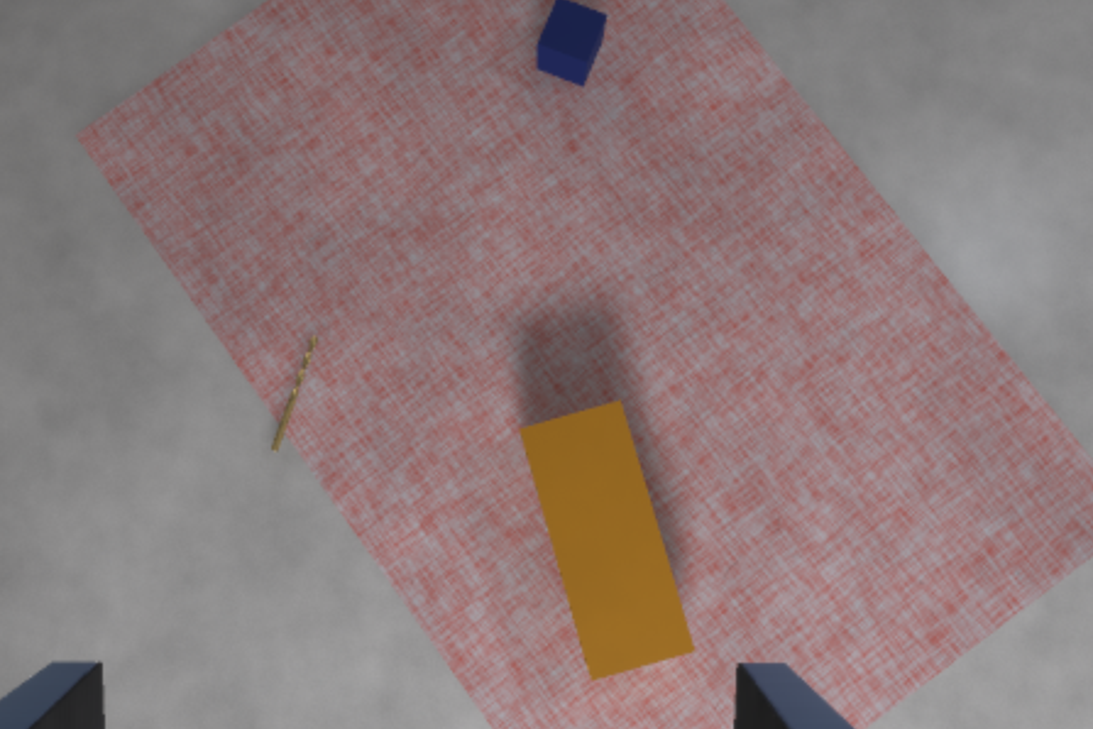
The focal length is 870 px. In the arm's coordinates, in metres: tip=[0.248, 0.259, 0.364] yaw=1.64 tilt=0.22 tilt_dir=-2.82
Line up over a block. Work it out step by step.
Block: pixel (607, 541)
Where the gripper would land: (492, 557)
Gap right in the image ≈ 0.049 m
Gap up in the image ≈ 0.009 m
Image right, in the arm's axes = (cos(yaw), sin(yaw)) = (cos(1.64), sin(1.64)) = (-0.069, 0.998)
Image up, in the arm's axes = (-sin(yaw), cos(yaw)) = (-0.998, -0.069)
Move = gap right × image right + gap up × image up = 0.049 × (-0.069, 0.998) + 0.009 × (-0.998, -0.069) = (-0.012, 0.048) m
Target = tip + move = (0.248, 0.259) + (-0.012, 0.048) = (0.236, 0.307) m
Distance to move = √((-0.012)² + 0.048²) = 0.049 m
Already lined up (within 0.02 m)? 0.049 ≥ 0.02, so no
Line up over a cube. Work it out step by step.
Cube: pixel (570, 40)
Where the gripper would land: (492, 557)
Gap right in the image ≈ 0.034 m
Gap up in the image ≈ 0.230 m
Image right, in the arm's axes = (cos(yaw), sin(yaw)) = (cos(1.64), sin(1.64)) = (-0.069, 0.998)
Image up, in the arm's axes = (-sin(yaw), cos(yaw)) = (-0.998, -0.069)
Move = gap right × image right + gap up × image up = 0.034 × (-0.069, 0.998) + 0.230 × (-0.998, -0.069) = (-0.232, 0.018) m
Target = tip + move = (0.248, 0.259) + (-0.232, 0.018) = (0.016, 0.277) m
Distance to move = √((-0.232)² + 0.018²) = 0.233 m
Already lined up (within 0.02 m)? 0.233 ≥ 0.02, so no
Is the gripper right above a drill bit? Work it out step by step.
Drill bit: pixel (294, 397)
Where the gripper would land: (492, 557)
Gap right in the image ≈ -0.091 m
Gap up in the image ≈ 0.071 m
Image right, in the arm's axes = (cos(yaw), sin(yaw)) = (cos(1.64), sin(1.64)) = (-0.069, 0.998)
Image up, in the arm's axes = (-sin(yaw), cos(yaw)) = (-0.998, -0.069)
Move = gap right × image right + gap up × image up = -0.091 × (-0.069, 0.998) + 0.071 × (-0.998, -0.069) = (-0.065, -0.096) m
Target = tip + move = (0.248, 0.259) + (-0.065, -0.096) = (0.183, 0.163) m
Distance to move = √((-0.065)² + (-0.096)²) = 0.116 m
Lined up (within 0.02 m)? 0.116 ≥ 0.02, so no
